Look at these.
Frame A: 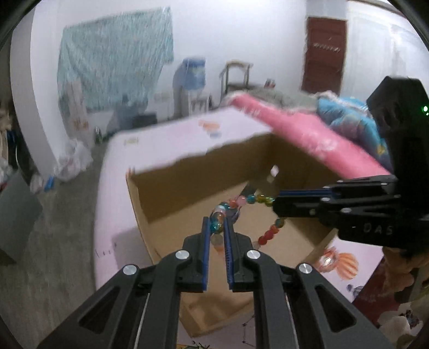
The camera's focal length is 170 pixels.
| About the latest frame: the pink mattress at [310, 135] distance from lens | 50.3 cm |
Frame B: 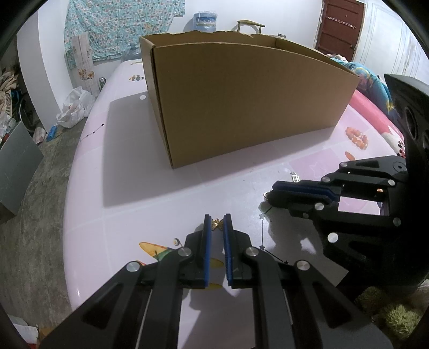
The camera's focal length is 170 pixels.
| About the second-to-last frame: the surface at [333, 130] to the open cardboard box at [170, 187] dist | 72.9 cm |
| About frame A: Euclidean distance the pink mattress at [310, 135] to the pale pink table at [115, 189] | 60.7 cm |
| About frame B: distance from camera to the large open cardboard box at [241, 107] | 12.6 cm |
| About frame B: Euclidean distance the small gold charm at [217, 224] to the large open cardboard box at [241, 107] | 9.7 cm |
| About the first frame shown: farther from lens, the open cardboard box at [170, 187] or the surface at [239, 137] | the surface at [239, 137] |
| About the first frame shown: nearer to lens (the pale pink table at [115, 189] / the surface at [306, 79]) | the pale pink table at [115, 189] |
